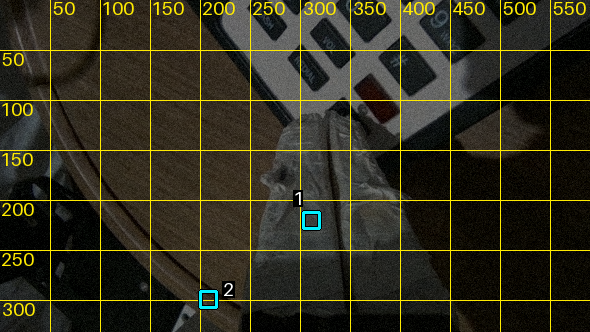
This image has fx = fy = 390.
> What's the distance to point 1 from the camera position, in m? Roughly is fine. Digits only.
0.09
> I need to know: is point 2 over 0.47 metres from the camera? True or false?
false
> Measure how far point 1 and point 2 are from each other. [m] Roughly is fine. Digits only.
0.17
